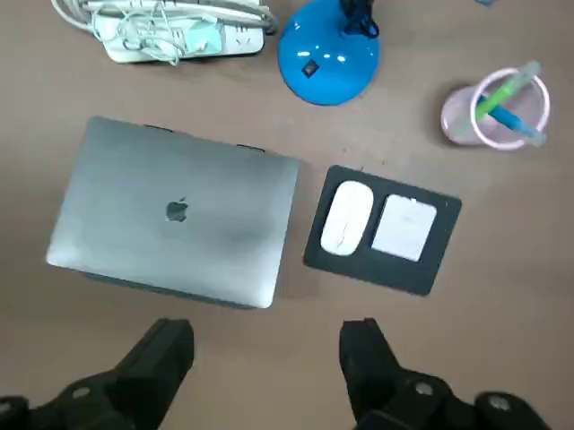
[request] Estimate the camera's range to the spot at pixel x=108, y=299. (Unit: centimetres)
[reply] 56.4 cm
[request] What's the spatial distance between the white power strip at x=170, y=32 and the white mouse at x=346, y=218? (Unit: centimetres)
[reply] 32.6 cm
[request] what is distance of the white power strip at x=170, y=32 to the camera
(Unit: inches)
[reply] 16.1 in
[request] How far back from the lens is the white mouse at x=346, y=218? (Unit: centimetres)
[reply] 49.9 cm
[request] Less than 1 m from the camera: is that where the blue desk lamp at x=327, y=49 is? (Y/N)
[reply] Y
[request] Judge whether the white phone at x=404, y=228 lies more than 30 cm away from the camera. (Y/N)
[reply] Y
